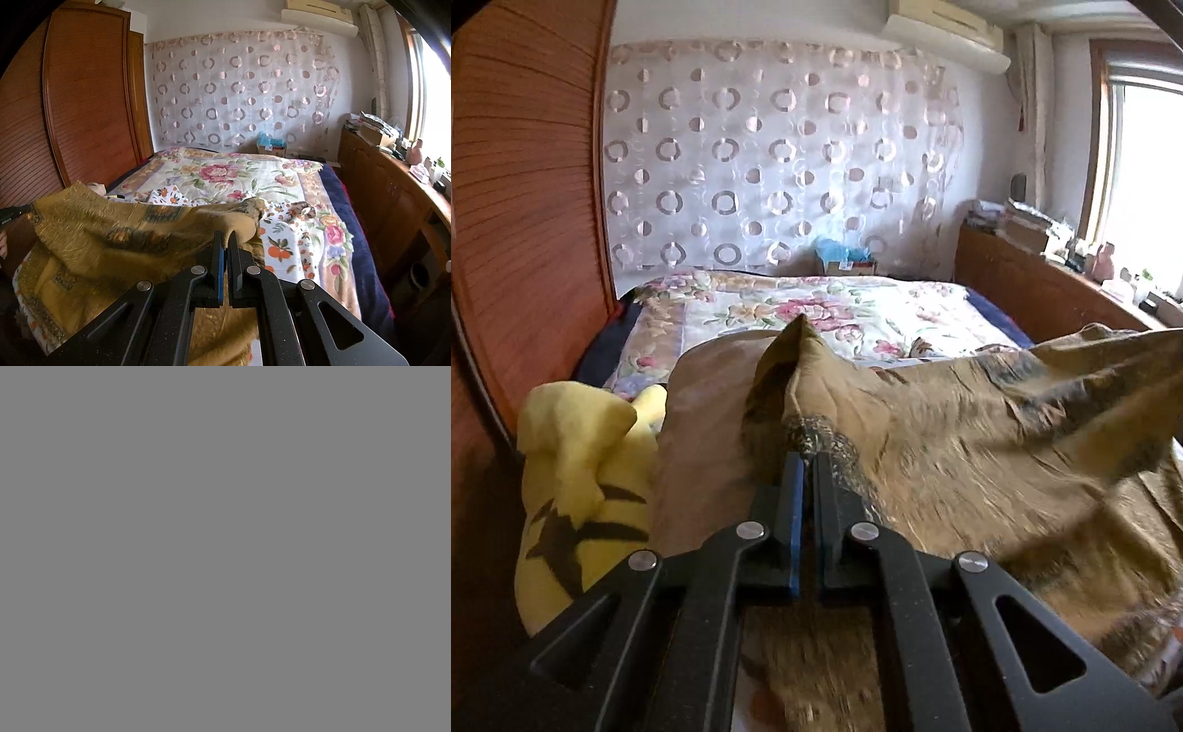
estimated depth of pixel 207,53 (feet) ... 4.8
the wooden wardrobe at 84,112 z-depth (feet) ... 2.2
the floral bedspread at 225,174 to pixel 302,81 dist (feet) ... 4.5
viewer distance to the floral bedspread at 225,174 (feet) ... 3.8
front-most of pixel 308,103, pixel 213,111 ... pixel 308,103
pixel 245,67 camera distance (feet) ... 4.9
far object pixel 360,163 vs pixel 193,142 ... pixel 193,142
